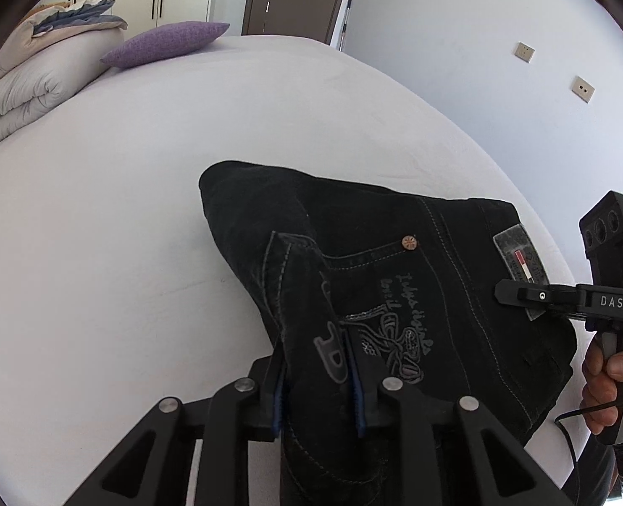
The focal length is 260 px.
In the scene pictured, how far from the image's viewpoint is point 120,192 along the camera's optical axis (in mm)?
206

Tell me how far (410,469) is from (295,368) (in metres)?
0.053

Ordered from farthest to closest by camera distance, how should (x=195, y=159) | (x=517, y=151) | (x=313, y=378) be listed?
(x=517, y=151) > (x=195, y=159) > (x=313, y=378)

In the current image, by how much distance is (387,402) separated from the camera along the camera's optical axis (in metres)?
0.066

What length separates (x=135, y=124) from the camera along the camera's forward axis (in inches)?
11.35

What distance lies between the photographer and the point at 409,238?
0.538ft

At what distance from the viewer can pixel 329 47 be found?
734mm

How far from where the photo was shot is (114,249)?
0.554 ft

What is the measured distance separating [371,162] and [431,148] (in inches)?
4.94

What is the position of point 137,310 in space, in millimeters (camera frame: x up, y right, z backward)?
(-36, -118, -144)

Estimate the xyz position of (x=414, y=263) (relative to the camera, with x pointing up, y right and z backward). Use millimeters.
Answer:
(-6, 64, -155)

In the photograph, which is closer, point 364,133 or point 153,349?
point 153,349

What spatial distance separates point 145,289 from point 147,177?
13.3 cm

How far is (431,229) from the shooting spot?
0.553 feet

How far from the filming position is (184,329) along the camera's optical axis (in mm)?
143

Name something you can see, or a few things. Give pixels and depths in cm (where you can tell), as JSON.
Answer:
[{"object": "purple pillow", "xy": [165, 43]}, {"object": "folded pale duvet", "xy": [27, 87]}, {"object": "white bed", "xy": [148, 188], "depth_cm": 21.2}]

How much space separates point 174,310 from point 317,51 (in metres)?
0.856

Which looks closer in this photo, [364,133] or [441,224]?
[441,224]
